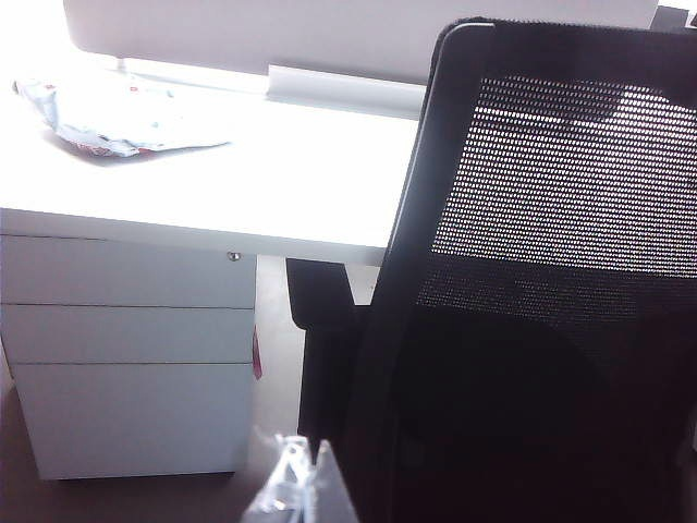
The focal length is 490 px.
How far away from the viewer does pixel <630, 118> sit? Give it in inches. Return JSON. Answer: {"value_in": 14.3}
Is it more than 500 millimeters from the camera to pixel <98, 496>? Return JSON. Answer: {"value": true}
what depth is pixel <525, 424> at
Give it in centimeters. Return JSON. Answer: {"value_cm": 61.3}
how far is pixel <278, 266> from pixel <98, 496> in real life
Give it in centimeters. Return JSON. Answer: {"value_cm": 109.5}
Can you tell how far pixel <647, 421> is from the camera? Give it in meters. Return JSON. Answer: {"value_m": 0.626}
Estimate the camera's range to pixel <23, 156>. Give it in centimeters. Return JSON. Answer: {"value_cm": 62.5}
